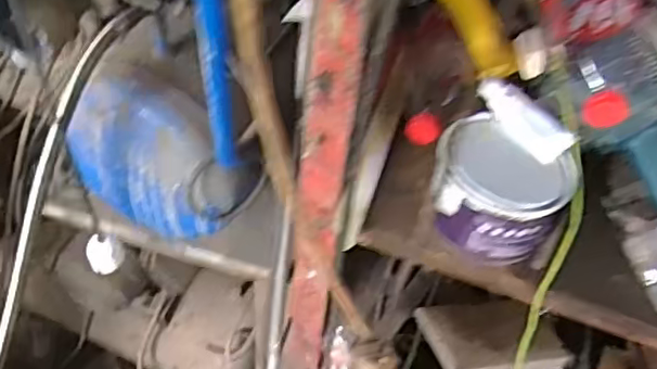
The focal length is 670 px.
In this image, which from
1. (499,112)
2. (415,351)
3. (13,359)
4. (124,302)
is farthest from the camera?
(13,359)

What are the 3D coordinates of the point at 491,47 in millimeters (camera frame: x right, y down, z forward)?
(174, -146, 720)

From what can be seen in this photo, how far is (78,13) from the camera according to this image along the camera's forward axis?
0.770m

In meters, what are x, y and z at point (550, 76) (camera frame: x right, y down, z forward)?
(0.222, -0.108, 0.675)

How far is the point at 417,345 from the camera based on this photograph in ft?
2.698

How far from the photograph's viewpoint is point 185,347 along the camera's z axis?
1241 millimetres

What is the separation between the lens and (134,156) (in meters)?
0.706

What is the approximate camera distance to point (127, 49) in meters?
0.693

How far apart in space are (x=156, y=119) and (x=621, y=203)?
485 millimetres

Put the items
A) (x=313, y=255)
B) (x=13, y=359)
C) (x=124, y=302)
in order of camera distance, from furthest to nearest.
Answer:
1. (x=13, y=359)
2. (x=124, y=302)
3. (x=313, y=255)

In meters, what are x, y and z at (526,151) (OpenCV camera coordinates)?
(0.189, -0.032, 0.645)

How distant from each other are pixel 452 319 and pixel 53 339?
868 mm

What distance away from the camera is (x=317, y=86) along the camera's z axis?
544mm

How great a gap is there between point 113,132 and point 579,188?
465 mm

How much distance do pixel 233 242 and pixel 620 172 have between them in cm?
47.0

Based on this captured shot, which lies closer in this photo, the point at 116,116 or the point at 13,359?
the point at 116,116

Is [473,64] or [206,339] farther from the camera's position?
[206,339]

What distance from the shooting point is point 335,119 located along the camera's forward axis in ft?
1.822

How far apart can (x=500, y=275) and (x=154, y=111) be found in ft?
1.227

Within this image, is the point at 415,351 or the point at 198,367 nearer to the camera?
the point at 415,351

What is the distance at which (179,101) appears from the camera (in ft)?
2.199

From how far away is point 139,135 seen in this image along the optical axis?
69.0 cm

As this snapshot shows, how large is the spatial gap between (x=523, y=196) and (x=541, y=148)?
1.96 inches
